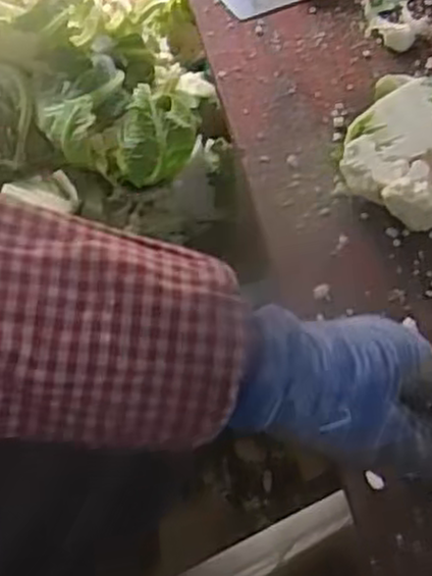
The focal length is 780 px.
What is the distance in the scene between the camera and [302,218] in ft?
1.90

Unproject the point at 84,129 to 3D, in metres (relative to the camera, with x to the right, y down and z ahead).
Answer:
(-0.106, -0.127, 0.619)

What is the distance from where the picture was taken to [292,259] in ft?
1.83

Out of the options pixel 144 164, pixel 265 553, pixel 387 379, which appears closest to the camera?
pixel 387 379

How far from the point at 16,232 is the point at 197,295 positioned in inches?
3.27

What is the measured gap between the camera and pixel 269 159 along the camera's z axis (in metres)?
0.60

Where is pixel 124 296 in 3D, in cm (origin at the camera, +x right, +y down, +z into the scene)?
(-3.8, 0.3, 32.4)

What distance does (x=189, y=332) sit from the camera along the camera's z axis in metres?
0.33

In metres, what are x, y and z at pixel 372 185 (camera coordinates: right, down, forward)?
(0.107, -0.071, 0.537)

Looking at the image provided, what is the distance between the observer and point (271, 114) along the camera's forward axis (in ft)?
2.03

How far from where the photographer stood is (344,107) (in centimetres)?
62.2

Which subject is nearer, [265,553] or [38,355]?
[38,355]

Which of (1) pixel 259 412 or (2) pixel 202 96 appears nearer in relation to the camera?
(1) pixel 259 412

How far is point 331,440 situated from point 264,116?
1.155 feet

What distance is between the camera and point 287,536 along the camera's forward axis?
552mm

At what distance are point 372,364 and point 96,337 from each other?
0.12 meters

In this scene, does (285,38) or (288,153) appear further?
(285,38)

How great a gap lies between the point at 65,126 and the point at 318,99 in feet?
0.68

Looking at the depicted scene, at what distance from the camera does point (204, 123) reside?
656 millimetres

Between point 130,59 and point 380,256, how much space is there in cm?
29.1

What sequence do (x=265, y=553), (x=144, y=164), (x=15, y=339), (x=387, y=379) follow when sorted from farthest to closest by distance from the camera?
(x=144, y=164)
(x=265, y=553)
(x=387, y=379)
(x=15, y=339)

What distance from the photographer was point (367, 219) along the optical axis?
57.4cm

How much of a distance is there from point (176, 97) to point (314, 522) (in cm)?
35.2
